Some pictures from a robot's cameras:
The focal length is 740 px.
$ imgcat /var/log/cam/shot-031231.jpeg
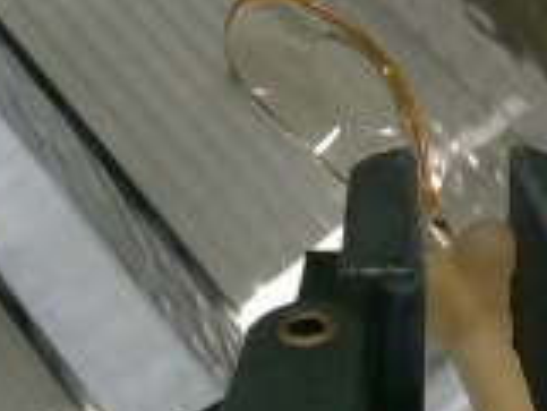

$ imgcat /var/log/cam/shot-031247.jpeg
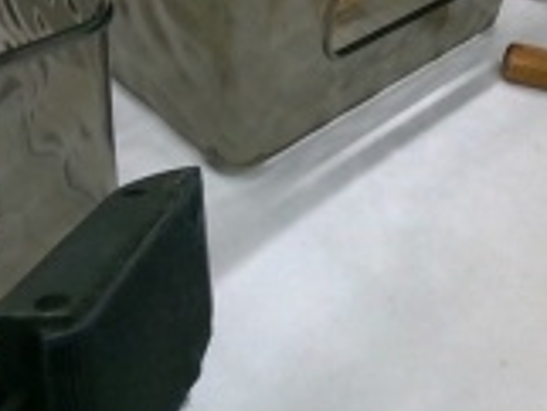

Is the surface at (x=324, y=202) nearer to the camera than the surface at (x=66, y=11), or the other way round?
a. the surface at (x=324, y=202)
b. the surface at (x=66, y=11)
b
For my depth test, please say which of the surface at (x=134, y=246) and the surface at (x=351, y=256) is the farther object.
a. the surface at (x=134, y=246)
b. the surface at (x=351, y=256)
b
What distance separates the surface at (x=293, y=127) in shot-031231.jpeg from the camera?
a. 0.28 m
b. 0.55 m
a
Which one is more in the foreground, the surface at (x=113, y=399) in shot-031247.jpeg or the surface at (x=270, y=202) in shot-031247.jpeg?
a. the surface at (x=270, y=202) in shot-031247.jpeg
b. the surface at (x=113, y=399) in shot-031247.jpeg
b
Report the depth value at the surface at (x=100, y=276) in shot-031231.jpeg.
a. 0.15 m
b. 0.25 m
b
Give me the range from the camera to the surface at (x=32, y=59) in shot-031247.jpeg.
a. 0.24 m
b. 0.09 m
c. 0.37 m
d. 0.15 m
d
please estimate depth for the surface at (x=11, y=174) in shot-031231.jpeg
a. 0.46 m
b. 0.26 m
b
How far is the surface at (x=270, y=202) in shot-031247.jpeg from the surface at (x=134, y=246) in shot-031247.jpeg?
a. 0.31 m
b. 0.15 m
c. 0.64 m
b
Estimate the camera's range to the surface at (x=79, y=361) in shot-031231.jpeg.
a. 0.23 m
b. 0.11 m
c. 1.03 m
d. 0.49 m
a
